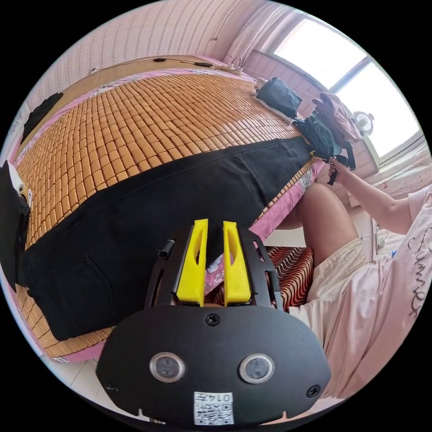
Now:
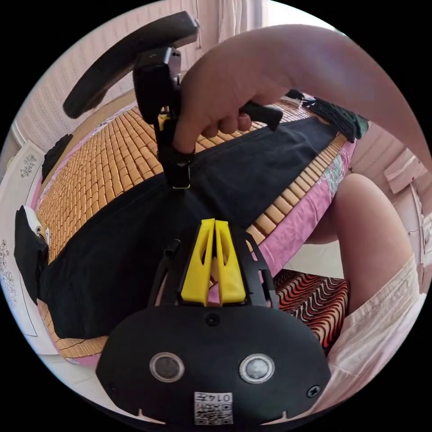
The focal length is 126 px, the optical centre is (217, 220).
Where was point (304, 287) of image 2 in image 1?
[277, 256]
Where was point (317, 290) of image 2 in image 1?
[288, 256]
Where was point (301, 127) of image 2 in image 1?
[292, 144]
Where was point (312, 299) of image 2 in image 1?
[287, 260]
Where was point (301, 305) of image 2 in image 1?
[280, 264]
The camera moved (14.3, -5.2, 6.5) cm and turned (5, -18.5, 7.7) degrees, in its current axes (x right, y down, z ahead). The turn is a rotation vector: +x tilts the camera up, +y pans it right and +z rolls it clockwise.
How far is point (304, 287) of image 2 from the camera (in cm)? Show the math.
Match in image 1: (277, 256)
Lens distortion: too large to triangulate
Depth by eye: about 25.7 cm
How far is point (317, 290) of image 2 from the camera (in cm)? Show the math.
Match in image 1: (288, 256)
Lens distortion: too large to triangulate
Depth by eye: about 21.2 cm
